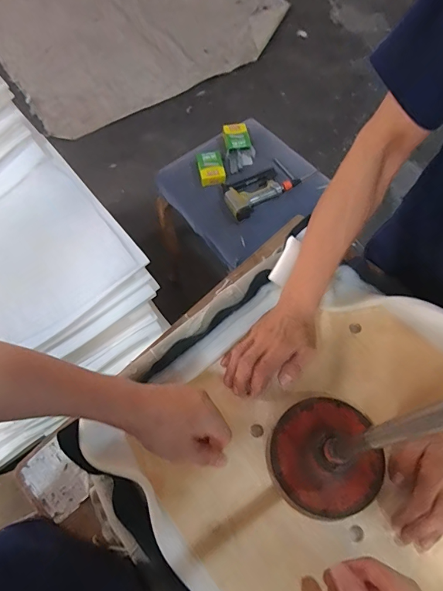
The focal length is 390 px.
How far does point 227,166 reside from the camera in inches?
50.39

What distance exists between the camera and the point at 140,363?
0.57m

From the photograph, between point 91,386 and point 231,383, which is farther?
point 231,383

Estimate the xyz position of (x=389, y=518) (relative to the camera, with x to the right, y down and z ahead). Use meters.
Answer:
(0.211, 0.280, 0.495)

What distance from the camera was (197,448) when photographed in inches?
17.03

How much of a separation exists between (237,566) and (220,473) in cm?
10.5

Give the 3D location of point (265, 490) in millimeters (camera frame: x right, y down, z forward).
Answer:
(56, 251, 504)

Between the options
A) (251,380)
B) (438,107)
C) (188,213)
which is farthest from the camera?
(188,213)

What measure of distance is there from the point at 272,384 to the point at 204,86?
249.8 cm

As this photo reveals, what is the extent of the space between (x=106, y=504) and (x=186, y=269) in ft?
5.14

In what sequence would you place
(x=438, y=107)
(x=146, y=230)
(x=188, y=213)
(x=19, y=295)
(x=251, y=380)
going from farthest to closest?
(x=146, y=230)
(x=188, y=213)
(x=19, y=295)
(x=251, y=380)
(x=438, y=107)

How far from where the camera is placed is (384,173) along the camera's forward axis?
0.52m

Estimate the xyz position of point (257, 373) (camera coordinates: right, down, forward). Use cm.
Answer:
(5.0, 10.8, 54.6)

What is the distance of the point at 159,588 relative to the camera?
0.43 m

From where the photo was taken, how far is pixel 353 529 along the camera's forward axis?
490 millimetres

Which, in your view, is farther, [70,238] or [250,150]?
[250,150]

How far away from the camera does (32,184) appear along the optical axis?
1.17 metres

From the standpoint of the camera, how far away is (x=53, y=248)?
113.7cm

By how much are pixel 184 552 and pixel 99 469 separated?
0.14 meters

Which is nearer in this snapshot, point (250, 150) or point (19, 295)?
point (19, 295)

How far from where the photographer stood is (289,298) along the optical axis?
581mm

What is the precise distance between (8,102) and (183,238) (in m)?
1.00

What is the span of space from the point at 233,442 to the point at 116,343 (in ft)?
2.71
